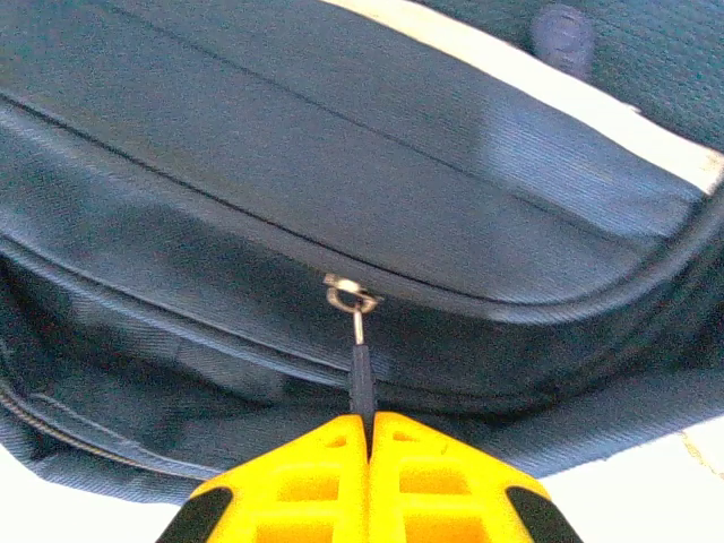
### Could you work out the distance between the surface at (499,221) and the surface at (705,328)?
approx. 6 centimetres

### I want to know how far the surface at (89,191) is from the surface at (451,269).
approx. 9 centimetres

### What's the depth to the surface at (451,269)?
approx. 11 centimetres

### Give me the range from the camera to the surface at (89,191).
approx. 11 centimetres

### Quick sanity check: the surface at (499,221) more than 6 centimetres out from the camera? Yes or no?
yes

